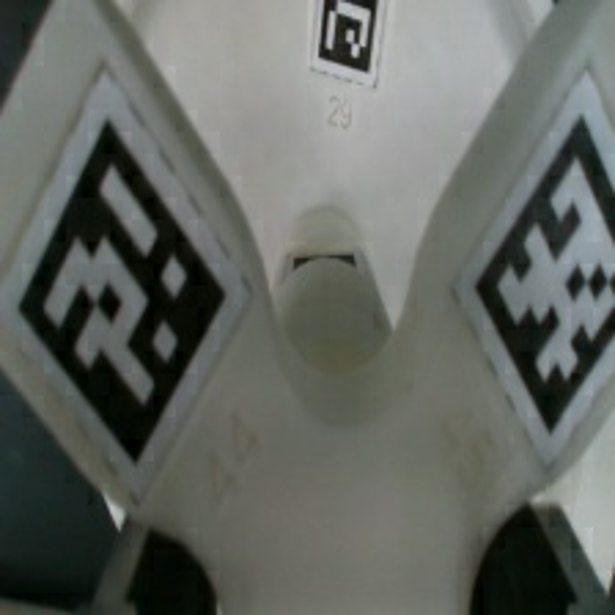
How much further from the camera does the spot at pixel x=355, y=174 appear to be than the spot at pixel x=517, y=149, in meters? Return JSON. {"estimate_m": 0.113}
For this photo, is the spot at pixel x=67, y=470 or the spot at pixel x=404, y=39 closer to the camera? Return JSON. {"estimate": "spot at pixel x=404, y=39"}
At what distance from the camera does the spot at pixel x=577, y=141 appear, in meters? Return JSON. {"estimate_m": 0.059}
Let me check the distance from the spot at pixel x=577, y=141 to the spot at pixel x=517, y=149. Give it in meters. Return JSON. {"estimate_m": 0.008}
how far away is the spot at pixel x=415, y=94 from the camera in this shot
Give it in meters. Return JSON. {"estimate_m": 0.168}
